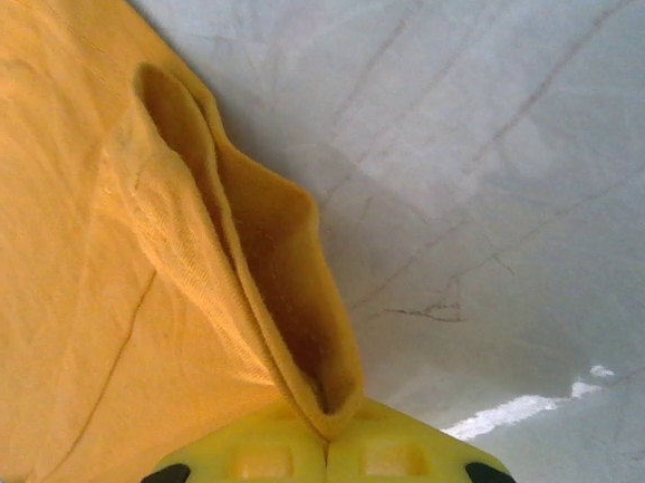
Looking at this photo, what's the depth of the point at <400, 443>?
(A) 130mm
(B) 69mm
B
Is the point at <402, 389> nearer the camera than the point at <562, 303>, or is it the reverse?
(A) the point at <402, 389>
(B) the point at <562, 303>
B
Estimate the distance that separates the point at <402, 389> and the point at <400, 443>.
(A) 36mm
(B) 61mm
A
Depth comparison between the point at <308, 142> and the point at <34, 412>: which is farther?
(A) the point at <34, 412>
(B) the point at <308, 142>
A
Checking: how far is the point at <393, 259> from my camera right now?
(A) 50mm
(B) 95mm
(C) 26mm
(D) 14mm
B
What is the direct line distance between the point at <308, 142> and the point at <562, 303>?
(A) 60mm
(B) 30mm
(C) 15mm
A
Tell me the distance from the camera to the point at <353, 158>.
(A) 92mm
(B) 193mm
A
